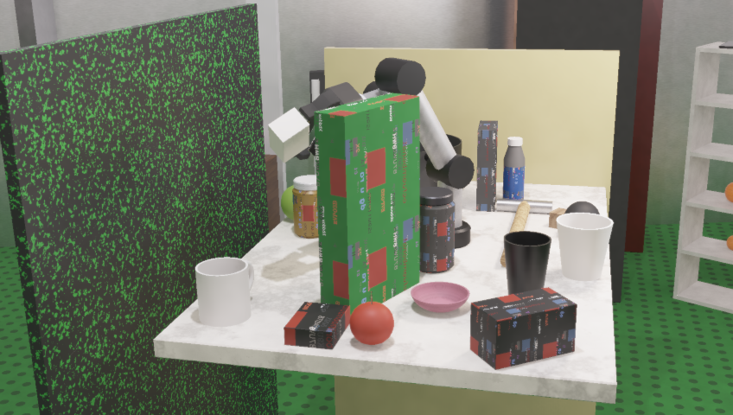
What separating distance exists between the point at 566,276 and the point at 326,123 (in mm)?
495

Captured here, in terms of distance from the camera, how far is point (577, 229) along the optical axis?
4.504ft

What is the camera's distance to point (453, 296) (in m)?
1.34

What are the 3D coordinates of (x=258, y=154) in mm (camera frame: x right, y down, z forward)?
(-259, -127, 2082)

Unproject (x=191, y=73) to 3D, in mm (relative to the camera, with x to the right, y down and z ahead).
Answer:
(-342, -263, 1705)

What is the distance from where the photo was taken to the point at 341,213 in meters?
1.23

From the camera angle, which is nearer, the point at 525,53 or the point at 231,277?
the point at 231,277

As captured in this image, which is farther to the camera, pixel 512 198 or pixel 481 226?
pixel 512 198

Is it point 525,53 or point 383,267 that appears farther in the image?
point 525,53

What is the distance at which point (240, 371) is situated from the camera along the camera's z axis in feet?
6.72

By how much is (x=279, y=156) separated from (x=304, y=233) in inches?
11.33

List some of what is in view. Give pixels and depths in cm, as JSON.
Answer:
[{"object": "jar", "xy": [305, 207], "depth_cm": 161.0}, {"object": "hammer", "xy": [521, 213], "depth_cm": 167.7}, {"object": "box", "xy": [522, 328], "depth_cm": 112.1}]

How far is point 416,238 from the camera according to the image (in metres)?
1.38

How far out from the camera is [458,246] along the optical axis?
156.2 cm

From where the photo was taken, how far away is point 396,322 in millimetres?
1267

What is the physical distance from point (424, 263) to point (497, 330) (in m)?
0.35

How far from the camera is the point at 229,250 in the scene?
1942 mm

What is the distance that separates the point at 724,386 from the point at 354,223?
1.81 m
